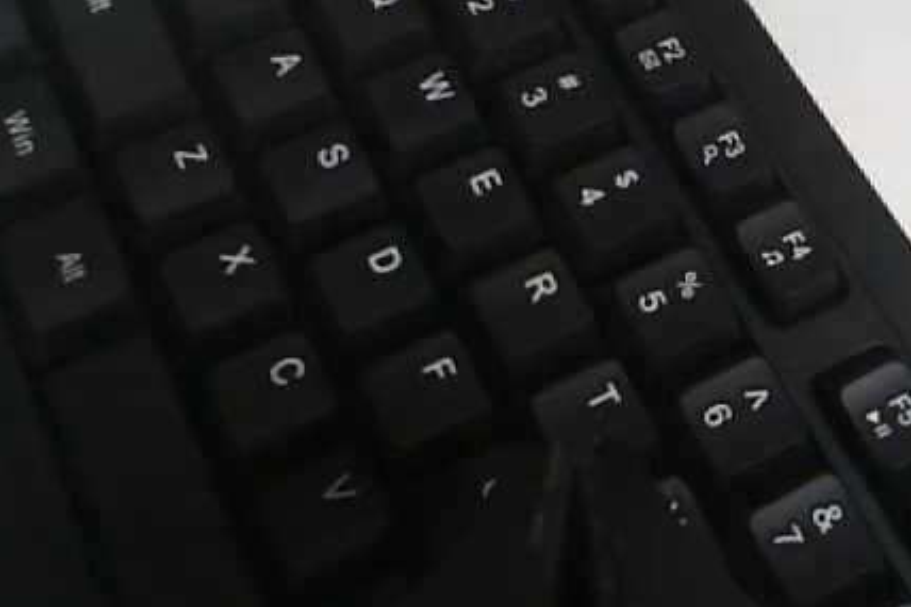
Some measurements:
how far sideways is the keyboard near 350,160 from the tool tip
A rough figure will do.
0.03 meters left

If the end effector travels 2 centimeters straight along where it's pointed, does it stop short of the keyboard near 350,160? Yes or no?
yes

